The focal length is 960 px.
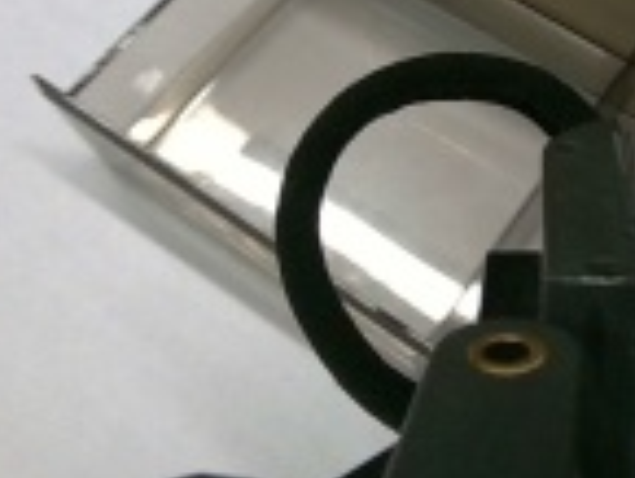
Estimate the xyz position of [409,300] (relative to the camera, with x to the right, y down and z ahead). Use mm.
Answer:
(17, 11, 177)

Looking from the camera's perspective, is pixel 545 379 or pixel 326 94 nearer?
pixel 545 379

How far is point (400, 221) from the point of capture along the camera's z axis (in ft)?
0.603

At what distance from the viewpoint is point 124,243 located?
0.192m

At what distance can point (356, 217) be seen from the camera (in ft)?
0.609

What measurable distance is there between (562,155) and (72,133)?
0.133m

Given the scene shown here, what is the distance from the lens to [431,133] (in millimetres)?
190

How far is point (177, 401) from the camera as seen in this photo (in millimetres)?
178

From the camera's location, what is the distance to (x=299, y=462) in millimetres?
170

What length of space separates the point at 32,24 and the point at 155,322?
75mm

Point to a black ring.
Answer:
(308, 186)

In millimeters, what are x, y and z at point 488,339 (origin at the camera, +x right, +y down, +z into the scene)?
(12, 7, 69)

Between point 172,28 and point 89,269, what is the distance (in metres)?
0.049

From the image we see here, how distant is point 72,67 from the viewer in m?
0.211

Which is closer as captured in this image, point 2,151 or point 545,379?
point 545,379

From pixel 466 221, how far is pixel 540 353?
0.116 meters

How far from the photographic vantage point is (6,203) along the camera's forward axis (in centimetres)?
19.9
